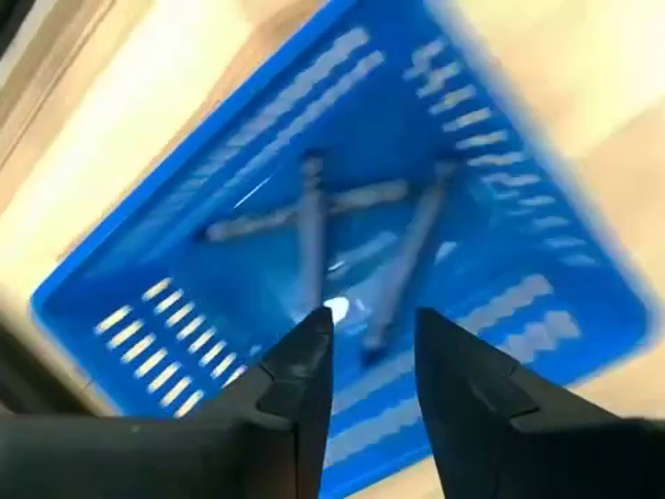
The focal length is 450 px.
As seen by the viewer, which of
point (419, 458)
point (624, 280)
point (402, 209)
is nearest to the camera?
point (624, 280)

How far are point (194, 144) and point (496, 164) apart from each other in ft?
0.32

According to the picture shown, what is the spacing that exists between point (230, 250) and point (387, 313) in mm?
70

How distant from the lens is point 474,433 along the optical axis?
70 mm

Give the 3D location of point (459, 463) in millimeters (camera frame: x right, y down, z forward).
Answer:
(22, 37, 76)

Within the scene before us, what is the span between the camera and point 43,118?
18.8 cm

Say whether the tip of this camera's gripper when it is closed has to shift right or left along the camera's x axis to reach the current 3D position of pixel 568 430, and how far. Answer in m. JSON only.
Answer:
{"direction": "right", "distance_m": 0.018}

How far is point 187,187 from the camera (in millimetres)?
139

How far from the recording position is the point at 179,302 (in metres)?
0.19

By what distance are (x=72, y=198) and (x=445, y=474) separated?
189 millimetres

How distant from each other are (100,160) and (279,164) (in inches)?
3.14

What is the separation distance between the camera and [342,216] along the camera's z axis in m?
0.17

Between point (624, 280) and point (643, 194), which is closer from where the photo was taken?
point (624, 280)

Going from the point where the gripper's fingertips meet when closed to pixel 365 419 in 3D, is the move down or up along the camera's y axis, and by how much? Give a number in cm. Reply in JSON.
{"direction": "down", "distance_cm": 4.3}

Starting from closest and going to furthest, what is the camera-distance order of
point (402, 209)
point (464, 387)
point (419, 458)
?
point (464, 387)
point (419, 458)
point (402, 209)

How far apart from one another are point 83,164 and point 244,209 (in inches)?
2.93

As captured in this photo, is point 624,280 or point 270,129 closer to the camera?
point 624,280

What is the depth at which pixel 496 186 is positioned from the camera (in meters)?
0.15

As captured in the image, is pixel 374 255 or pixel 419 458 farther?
pixel 374 255

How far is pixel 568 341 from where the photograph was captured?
12.5 centimetres

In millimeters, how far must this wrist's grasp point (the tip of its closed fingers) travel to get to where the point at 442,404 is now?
29

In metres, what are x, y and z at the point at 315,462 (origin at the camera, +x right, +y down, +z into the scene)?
(-0.003, 0.034, 0.072)

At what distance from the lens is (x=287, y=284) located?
187 mm

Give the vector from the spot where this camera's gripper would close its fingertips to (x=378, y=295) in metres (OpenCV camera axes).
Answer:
(0.007, -0.001, 0.071)

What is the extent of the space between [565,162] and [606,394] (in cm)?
9.3

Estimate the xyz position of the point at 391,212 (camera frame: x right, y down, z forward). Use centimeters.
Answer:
(2.2, -1.4, 17.0)

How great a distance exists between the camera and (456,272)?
0.17 metres
